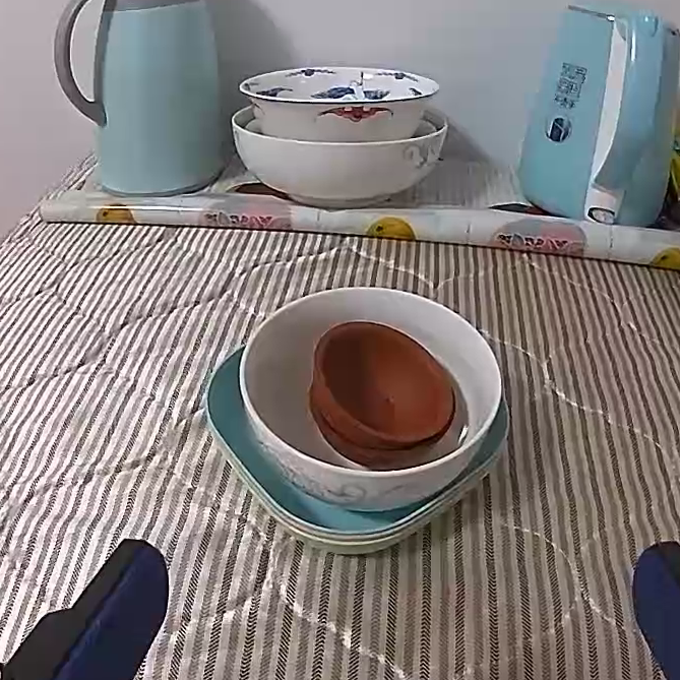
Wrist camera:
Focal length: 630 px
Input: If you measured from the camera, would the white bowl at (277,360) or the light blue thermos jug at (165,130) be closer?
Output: The white bowl.
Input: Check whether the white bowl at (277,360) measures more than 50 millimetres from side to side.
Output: yes
